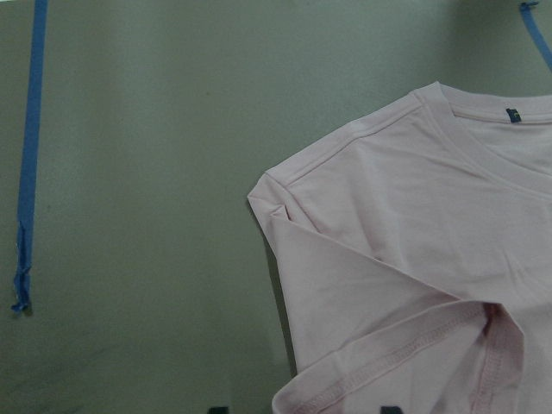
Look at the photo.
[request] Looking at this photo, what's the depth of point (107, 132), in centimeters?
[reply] I'd estimate 27.5 cm.
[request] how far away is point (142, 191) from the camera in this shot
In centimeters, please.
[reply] It's 25.9 cm away.
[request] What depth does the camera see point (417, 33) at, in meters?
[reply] 0.330 m from the camera.
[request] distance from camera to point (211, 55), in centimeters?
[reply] About 30.9 cm.
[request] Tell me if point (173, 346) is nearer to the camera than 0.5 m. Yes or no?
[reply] yes
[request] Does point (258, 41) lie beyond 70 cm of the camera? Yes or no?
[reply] no
